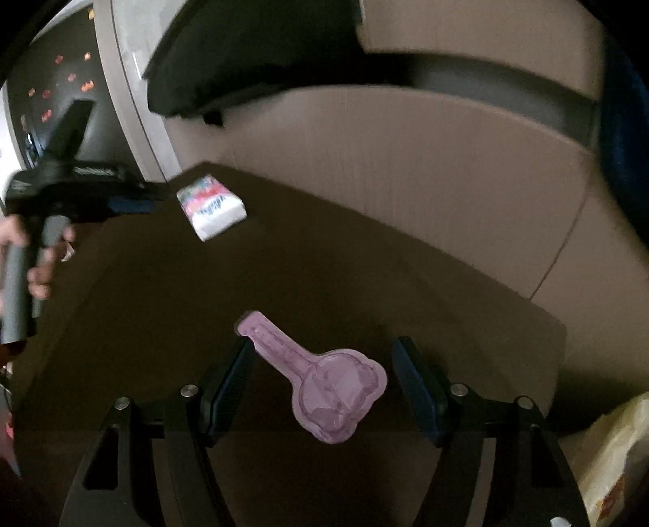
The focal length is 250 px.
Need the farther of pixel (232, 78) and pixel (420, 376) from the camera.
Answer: That's pixel (232, 78).
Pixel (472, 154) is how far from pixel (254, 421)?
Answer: Just about 7.7 inches.
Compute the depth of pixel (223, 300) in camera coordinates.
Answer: 6.7 inches.
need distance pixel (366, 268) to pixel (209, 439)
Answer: Around 5.6 inches.
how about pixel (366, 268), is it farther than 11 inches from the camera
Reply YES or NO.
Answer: NO
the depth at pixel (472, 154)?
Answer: That's 4.6 inches.
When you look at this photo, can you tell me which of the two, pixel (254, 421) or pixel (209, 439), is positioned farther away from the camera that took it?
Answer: I think pixel (254, 421).
